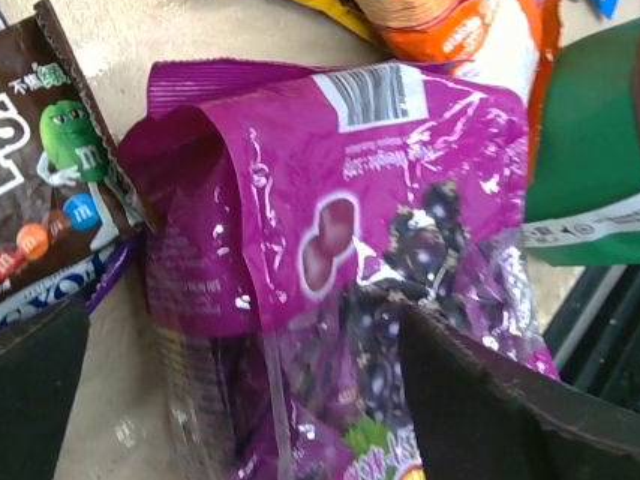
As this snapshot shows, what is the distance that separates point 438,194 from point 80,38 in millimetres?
126

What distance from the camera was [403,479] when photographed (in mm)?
187

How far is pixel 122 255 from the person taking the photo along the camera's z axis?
6.46 inches

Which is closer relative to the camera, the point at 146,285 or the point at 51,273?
the point at 51,273

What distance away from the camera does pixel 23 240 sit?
0.430 feet

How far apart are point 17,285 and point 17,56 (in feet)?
0.181

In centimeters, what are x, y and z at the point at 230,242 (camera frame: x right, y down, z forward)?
(-2.2, 0.1, 14.2)

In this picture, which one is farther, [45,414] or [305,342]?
[305,342]

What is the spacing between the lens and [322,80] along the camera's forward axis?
0.550 feet

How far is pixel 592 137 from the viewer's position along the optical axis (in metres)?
0.257

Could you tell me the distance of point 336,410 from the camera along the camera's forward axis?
0.171 meters

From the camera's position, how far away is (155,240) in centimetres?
15.7

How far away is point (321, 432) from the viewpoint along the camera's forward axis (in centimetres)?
16.6

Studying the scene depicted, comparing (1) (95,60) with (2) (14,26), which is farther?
(1) (95,60)

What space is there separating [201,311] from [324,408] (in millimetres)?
48

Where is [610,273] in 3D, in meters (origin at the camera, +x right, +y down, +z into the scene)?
(0.183, 0.021, 0.383)

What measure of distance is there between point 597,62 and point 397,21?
0.109 meters

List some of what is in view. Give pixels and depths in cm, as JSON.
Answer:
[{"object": "large glossy purple candy bag", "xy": [384, 309], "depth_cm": 18.6}]
